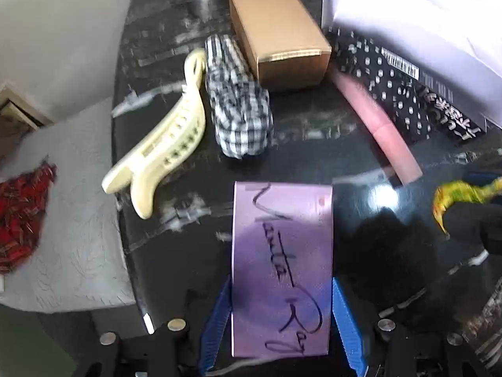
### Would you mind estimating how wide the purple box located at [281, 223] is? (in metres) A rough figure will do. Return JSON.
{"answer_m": 0.05}

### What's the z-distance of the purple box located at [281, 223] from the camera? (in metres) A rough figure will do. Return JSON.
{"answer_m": 0.12}

